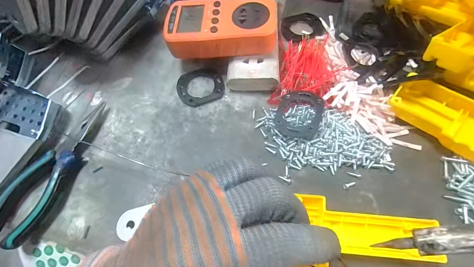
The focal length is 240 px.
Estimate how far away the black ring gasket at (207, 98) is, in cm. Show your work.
Edge pixels: (178, 94), (223, 80)
True size ≈ 6.1 cm
Apparent size = sqrt((223 - 178)^2 + (94 - 80)^2) = 47 px
Distance from the camera = focal length * true size / apparent size = 240 * 6.1 / 47 = 31.1 cm
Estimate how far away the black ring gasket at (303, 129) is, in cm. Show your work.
Edge pixels: (274, 115), (322, 115)
True size ≈ 5.4 cm
Apparent size = 322 - 274 = 48 px
Distance from the camera = focal length * true size / apparent size = 240 * 5.4 / 48 = 27.0 cm
